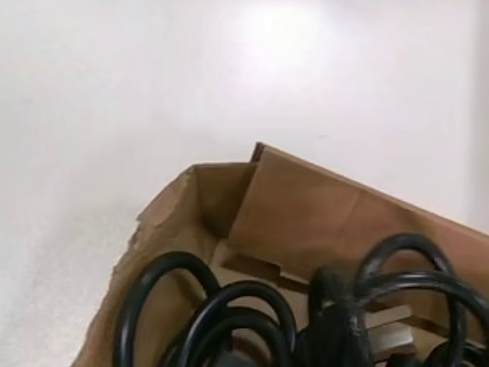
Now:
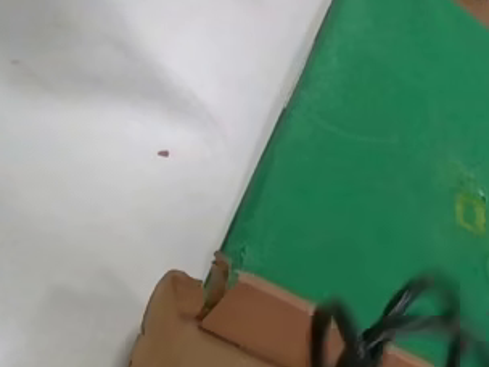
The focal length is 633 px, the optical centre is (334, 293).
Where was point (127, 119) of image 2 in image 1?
out of view
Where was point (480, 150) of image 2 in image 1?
out of view
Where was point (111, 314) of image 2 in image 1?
out of view
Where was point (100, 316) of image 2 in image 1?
out of view
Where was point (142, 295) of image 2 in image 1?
out of view
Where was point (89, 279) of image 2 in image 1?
out of view
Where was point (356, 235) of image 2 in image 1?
out of view
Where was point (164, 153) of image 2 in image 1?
out of view
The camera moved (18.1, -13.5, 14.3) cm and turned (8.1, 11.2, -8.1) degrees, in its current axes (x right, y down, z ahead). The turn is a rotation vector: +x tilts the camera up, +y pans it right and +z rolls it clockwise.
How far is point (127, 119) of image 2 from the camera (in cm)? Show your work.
Same point in image 1: out of view, so can't triangulate
Depth: about 39.4 cm
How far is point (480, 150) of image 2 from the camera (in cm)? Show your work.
Same point in image 1: out of view, so can't triangulate
Depth: about 58.3 cm
